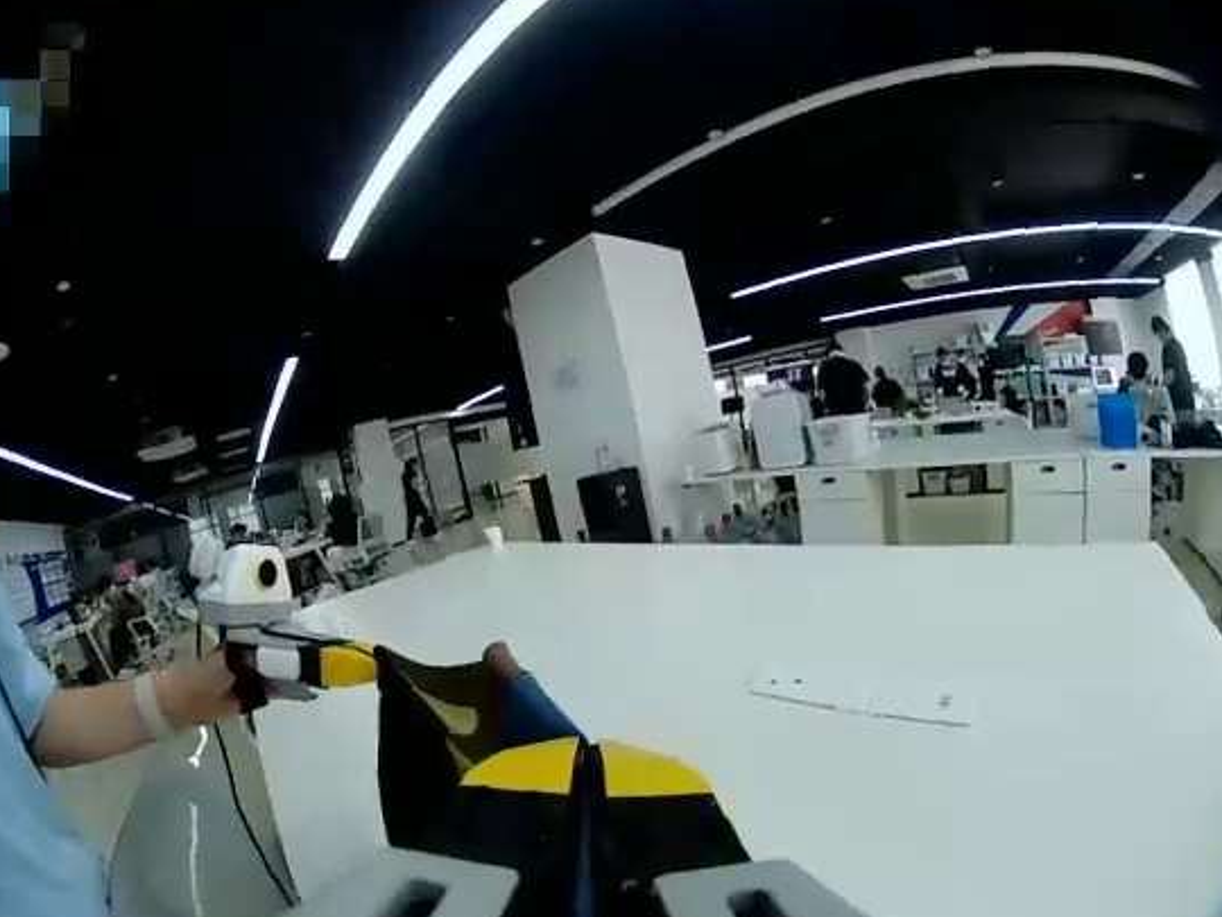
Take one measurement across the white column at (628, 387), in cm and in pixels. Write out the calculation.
True span ≈ 135.1 cm
Edges: (532, 409), (711, 370)
Span in pixels = √((711 − 532)² + (409 − 370)²) = 183 px
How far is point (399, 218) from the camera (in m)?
2.321
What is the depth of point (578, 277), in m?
2.907
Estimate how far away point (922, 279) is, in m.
4.192
